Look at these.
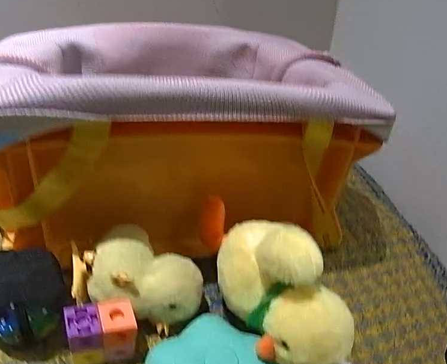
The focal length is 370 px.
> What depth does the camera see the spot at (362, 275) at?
29.8cm.
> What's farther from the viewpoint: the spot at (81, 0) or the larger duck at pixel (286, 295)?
The spot at (81, 0).
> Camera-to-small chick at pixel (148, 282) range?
21.4cm.
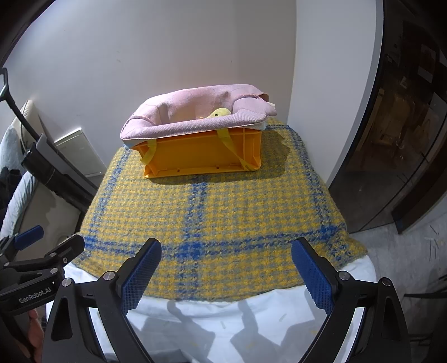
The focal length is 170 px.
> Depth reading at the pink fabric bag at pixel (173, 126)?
28.8cm.
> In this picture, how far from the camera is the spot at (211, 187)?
38.6cm.
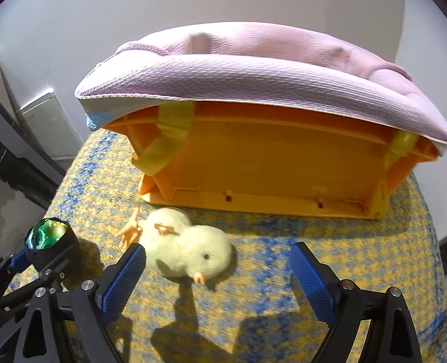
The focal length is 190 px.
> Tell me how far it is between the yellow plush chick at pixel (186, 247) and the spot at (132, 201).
10.9cm.
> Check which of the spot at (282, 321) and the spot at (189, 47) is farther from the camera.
The spot at (189, 47).
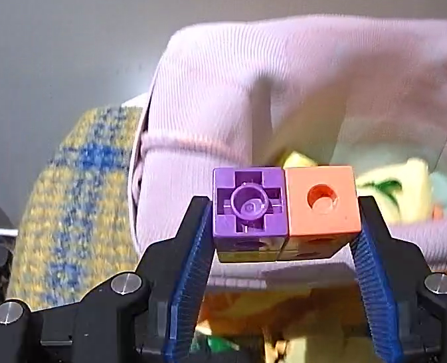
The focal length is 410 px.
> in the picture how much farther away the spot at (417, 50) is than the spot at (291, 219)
16.6cm.
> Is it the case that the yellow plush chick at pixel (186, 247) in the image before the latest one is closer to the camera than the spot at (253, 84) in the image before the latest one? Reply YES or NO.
NO.
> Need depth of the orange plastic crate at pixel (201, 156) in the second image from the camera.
36.5cm.
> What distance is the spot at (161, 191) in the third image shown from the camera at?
18.4cm.
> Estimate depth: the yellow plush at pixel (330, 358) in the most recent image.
25.3cm.
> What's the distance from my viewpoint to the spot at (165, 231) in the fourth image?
20.0cm.
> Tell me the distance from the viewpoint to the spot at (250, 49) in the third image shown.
18.0cm.
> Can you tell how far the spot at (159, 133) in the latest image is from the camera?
23.6cm.
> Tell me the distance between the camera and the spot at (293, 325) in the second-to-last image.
12.6cm.
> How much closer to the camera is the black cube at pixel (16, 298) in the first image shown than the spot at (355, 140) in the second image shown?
10.1cm.
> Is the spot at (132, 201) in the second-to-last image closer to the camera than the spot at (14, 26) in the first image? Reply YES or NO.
YES.
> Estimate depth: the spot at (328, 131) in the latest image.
31.5cm.
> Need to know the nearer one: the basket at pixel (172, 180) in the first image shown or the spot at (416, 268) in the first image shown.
The basket at pixel (172, 180) in the first image shown.
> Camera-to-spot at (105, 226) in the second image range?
33.9cm.
